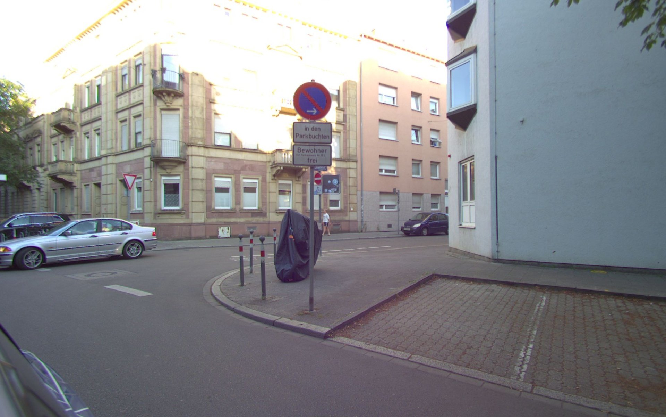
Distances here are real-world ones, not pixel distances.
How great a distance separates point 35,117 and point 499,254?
1481 inches

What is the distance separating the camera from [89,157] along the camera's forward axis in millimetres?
23810

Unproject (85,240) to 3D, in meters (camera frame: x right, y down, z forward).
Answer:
(-7.43, 1.00, 10.60)

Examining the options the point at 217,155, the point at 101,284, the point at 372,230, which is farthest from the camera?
the point at 372,230

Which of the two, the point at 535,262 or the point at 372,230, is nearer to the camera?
the point at 535,262

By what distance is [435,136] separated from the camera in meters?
30.2

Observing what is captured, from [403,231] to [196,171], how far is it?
14095mm

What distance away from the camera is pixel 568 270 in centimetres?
805

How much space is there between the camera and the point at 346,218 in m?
24.7

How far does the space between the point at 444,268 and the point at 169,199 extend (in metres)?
19.6

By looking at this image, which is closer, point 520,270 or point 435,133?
point 520,270

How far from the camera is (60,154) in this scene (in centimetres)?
2715

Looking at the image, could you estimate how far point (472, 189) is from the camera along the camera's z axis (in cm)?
1082

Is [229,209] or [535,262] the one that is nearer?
[535,262]

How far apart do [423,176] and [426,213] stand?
529 centimetres

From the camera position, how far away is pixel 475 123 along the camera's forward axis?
10.2 metres

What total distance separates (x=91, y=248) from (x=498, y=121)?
12388mm

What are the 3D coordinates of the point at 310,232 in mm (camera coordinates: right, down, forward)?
(-389, 565, 7892)

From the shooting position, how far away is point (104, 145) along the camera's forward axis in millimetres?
22176

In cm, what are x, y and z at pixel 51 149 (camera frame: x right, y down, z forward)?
(-2248, -455, 2815)

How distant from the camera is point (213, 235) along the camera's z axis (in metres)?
19.6

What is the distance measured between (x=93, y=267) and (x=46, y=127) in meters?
26.1

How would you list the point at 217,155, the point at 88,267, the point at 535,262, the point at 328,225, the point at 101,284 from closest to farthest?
the point at 101,284
the point at 535,262
the point at 88,267
the point at 217,155
the point at 328,225
